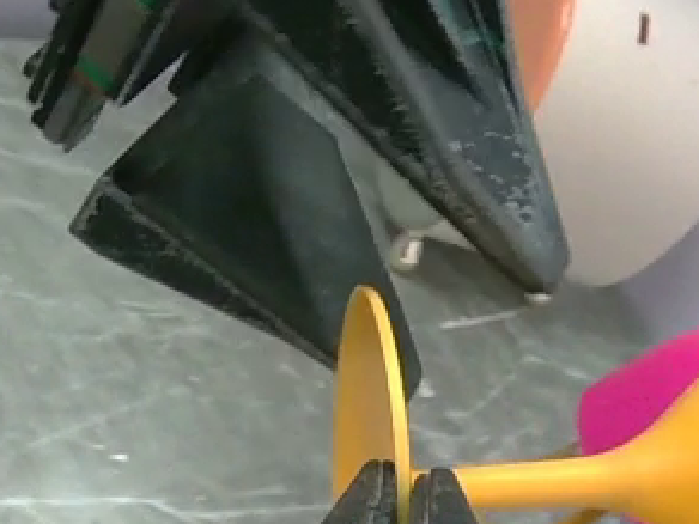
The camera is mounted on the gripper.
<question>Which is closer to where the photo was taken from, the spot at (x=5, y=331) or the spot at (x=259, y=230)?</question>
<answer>spot at (x=259, y=230)</answer>
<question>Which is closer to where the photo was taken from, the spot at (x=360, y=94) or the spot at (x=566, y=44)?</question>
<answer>spot at (x=360, y=94)</answer>
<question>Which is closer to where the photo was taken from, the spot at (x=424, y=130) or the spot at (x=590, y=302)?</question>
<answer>spot at (x=424, y=130)</answer>
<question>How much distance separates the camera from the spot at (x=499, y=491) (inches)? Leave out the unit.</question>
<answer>6.6</answer>
